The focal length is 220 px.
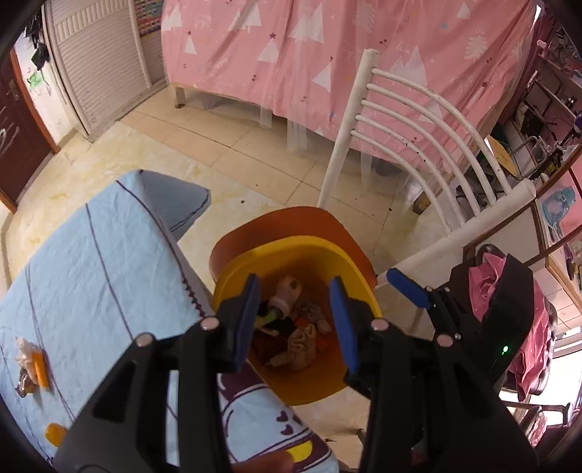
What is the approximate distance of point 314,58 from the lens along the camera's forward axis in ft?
2.75

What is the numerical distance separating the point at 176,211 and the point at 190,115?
4.915 ft

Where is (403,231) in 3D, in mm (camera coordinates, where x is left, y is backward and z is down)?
(-615, -1164, 7)

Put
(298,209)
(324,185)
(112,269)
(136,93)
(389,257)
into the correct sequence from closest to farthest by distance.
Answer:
(112,269)
(324,185)
(298,209)
(389,257)
(136,93)

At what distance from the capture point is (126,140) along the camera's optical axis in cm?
128.9

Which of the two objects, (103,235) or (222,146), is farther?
(222,146)

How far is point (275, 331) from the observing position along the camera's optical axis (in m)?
0.43

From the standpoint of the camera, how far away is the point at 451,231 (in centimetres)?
33.4

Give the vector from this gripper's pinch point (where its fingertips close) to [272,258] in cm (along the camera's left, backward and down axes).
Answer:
(3.3, -21.0, 0.8)

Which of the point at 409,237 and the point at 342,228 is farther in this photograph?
the point at 409,237

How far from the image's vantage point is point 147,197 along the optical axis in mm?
219

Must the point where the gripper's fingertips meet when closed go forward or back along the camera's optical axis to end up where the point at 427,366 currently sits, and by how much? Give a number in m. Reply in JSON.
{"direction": "back", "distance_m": 0.071}

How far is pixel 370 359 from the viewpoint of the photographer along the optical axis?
6.4cm

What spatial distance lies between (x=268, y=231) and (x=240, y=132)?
41.89 inches

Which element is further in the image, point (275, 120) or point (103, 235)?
point (275, 120)

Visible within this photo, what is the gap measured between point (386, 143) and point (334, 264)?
861 mm

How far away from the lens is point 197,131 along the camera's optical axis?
53.53 inches

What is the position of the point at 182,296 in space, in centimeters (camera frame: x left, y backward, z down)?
(9.8, -17.4, 5.8)

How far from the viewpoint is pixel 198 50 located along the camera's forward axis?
0.98 m

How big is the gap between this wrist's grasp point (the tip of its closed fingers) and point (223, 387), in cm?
10.7

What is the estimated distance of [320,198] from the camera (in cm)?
62.9

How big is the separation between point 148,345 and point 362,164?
3.911ft

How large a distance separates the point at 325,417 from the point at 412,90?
1494mm

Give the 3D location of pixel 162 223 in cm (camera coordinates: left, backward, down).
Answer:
(14.3, -21.3, -0.8)

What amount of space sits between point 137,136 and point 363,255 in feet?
5.79

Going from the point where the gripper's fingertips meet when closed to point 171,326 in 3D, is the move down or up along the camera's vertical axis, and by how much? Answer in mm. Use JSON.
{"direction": "down", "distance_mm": 48}

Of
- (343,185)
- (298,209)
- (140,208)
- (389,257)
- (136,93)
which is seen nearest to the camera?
(140,208)
